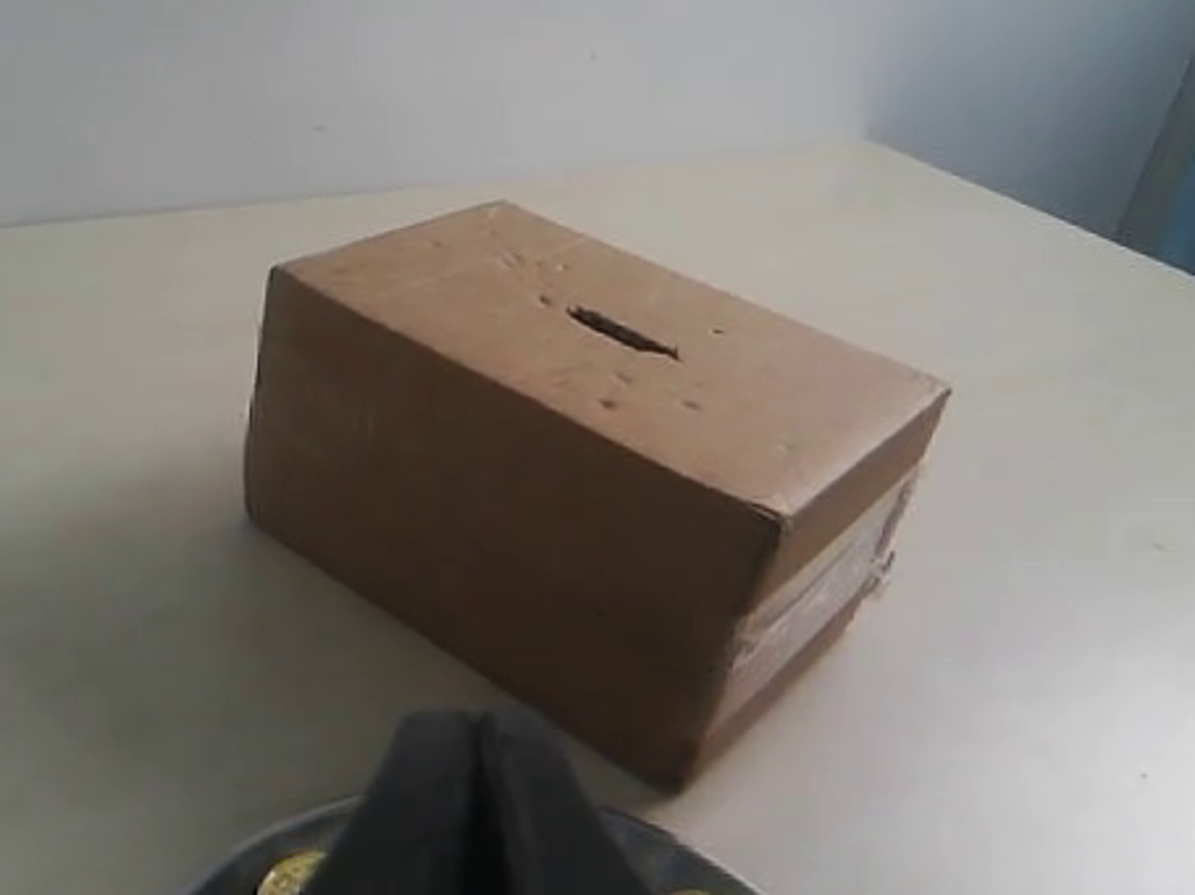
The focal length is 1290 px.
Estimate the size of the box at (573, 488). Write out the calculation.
Physical span ≈ 22.6 cm
Edges: (259, 358), (855, 605)
Span in the image = √((855 - 259)² + (605 - 358)²) = 645 px
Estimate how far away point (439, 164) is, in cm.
84.9
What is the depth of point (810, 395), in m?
0.42
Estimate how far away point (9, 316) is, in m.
0.61
